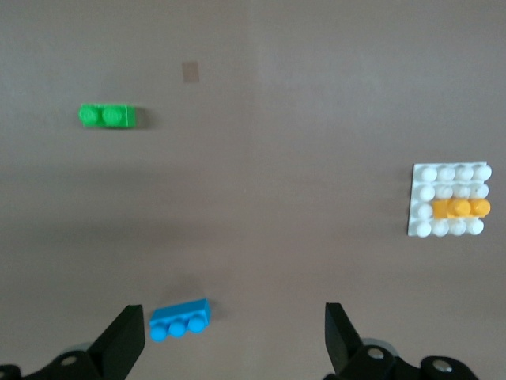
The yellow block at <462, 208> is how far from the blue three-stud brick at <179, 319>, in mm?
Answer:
about 485 mm
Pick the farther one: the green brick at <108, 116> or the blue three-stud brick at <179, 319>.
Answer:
the blue three-stud brick
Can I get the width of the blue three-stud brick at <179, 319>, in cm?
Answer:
about 5.4 cm
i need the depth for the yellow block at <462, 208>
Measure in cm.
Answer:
about 46.9 cm
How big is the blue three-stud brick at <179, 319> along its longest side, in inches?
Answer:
about 3.9 in
